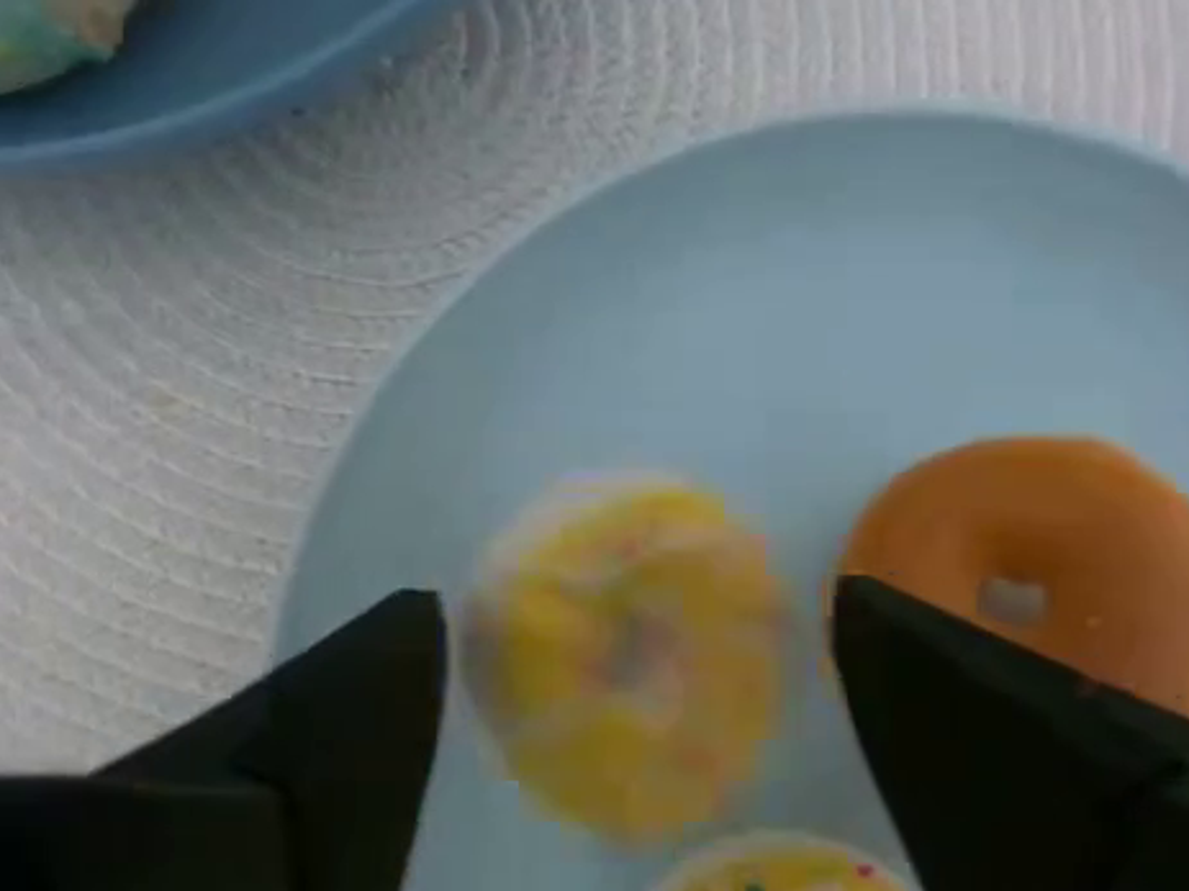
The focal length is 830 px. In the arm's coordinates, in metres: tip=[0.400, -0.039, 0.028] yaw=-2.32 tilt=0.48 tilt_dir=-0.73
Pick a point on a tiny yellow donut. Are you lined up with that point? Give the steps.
Tiny yellow donut: at (622, 653)
Where the gripper would land: (637, 607)
Error right in the picture ≈ -0.002 m
Error up in the picture ≈ -0.006 m
Picture right, in the arm's axes = (cos(yaw), sin(yaw)) = (cos(-2.32), sin(-2.32)) = (-0.681, -0.732)
Picture up, in the arm's axes = (-sin(yaw), cos(yaw)) = (0.732, -0.681)
Move = error right × picture right + error up × picture up = -0.002 × (-0.681, -0.732) + (-0.006) × (0.732, -0.681) = (-0.003, 0.006) m
Goal = tip + move = (0.400, -0.039) + (-0.003, 0.006) = (0.397, -0.033) m
Distance to move = √((-0.003)² + 0.006²) = 0.007 m
Lined up (within 0.02 m)? 0.007 < 0.02, so yes
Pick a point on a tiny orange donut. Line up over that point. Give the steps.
Tiny orange donut: at (1049, 579)
Where the gripper would land: (637, 607)
Error right in the picture ≈ 0.055 m
Error up in the picture ≈ 0.004 m
Picture right, in the arm's axes = (cos(yaw), sin(yaw)) = (cos(-2.32), sin(-2.32)) = (-0.681, -0.732)
Picture up, in the arm's axes = (-sin(yaw), cos(yaw)) = (0.732, -0.681)
Move = error right × picture right + error up × picture up = 0.055 × (-0.681, -0.732) + 0.004 × (0.732, -0.681) = (-0.035, -0.043) m
Goal = tip + move = (0.400, -0.039) + (-0.035, -0.043) = (0.365, -0.082) m
Distance to move = √((-0.035)² + (-0.043)²) = 0.055 m
Already lined up (within 0.02 m)? 0.055 ≥ 0.02, so no
